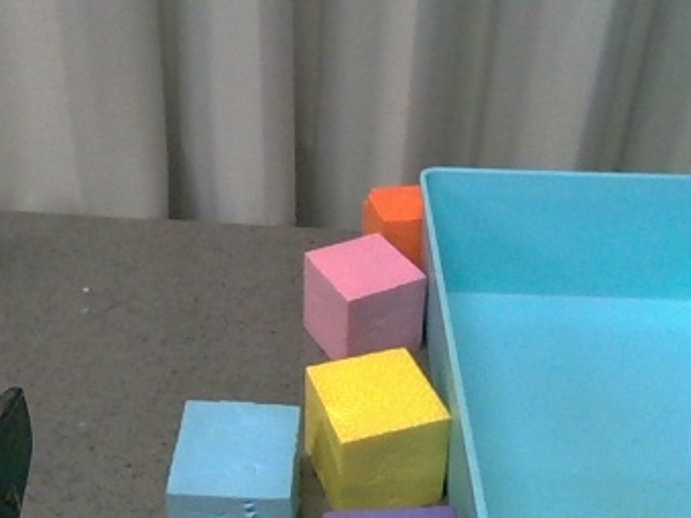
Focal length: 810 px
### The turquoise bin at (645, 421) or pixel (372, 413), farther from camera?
The turquoise bin at (645, 421) lies farther out.

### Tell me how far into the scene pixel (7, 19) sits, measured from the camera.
Maybe 24.2 inches.

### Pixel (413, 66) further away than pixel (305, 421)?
yes

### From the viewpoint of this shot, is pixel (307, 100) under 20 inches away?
no

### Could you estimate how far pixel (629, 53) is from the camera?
Its depth is about 25.8 inches.

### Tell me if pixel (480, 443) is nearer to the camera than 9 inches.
no

